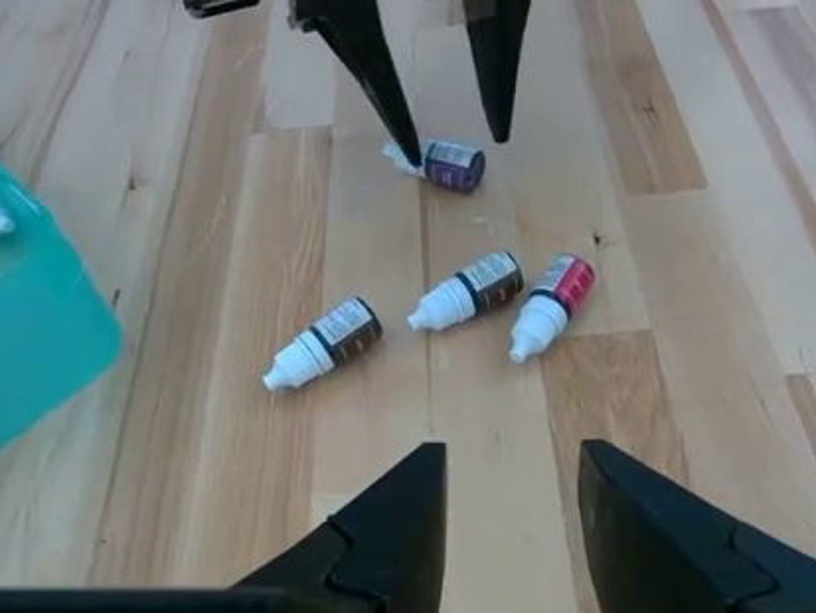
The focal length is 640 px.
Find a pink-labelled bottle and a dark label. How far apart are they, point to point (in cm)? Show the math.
Pink-labelled bottle: at (562, 289), depth ≈ 24.5 cm
Dark label: at (346, 329), depth ≈ 24.4 cm
Gap in the image plane ≈ 8.3 cm
Depth gap = 24.5 - 24.4 = 0.1 cm
Straight-line distance = √(gap in the image plane² + depth gap²) = √(8.3² + 0.1²) = 8.3 cm
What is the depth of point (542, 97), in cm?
33.4
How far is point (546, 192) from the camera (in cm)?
29.8
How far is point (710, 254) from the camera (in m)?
0.27
